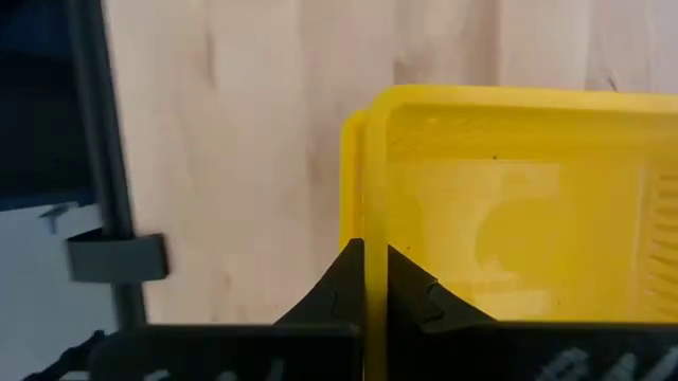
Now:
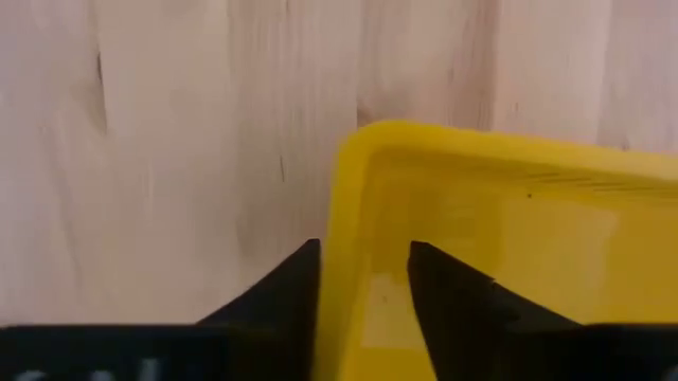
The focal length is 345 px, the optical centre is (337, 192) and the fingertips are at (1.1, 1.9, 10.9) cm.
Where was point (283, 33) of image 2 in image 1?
[338, 12]
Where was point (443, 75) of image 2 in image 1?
[458, 34]
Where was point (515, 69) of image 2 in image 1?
[515, 27]
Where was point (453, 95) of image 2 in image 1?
[468, 50]
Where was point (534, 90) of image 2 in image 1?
[531, 43]
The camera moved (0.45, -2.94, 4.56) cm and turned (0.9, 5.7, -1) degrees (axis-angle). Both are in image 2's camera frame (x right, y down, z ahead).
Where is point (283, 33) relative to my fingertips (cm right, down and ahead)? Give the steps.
In image 1: (338, 12)
Lens distortion: small
Without the rotation = (338, 12) rotated by (-0.9, -5.7, 1) degrees = (307, 18)
Parallax in x = 307 - 283 = 24 px
Pixels from centre = 307 - 337 = -30 px
Depth = (focal length × move right - pixels from centre × move ahead) / parallax = (345 × 0.45 - (-30) × 4.56) / 24 = (155.25 - (-136.8)) / 24 = 292.05 / 24 = 12.2 cm
Right of the camera = (x - centre x) × depth / focal length = (283 - 337) × 12.2 / 345 = -1.9 cm
Down from the camera = (y - centre y) × depth / focal length = (33 - 192) × 12.2 / 345 = -5.6 cm
From the fingertips = (right, down, depth) - fingertips = (-1.9, -5.6, 12.2) - (1.1, 1.9, 10.9) = (-3.0, -7.5, 1.3) cm
Would closing now pinch that exact spot? no
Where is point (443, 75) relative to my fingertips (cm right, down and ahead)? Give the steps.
In image 1: (458, 34)
Lens distortion: small
Without the rotation = (458, 34) rotated by (-0.9, -5.7, 1) degrees = (423, 47)
Parallax in y = 47 - 75 = -28 px
Pixels from centre = 47 - 192 = -145 px
Depth = (focal length × move down - pixels from centre × move ahead) / parallax = (345 × (-2.94) - (-145) × 4.56) / (-28) = (-1014.3 - (-661.2)) / (-28) = -353.1 / (-28) = 12.6 cm
Right of the camera = (x - centre x) × depth / focal length = (443 - 337) × 12.6 / 345 = 3.9 cm
Down from the camera = (y - centre y) × depth / focal length = (75 - 192) × 12.6 / 345 = -4.3 cm
From the fingertips = (right, down, depth) - fingertips = (3.9, -4.3, 12.6) - (1.1, 1.9, 10.9) = (2.8, -6.2, 1.7) cm
Would closing now pinch that exact spot? no
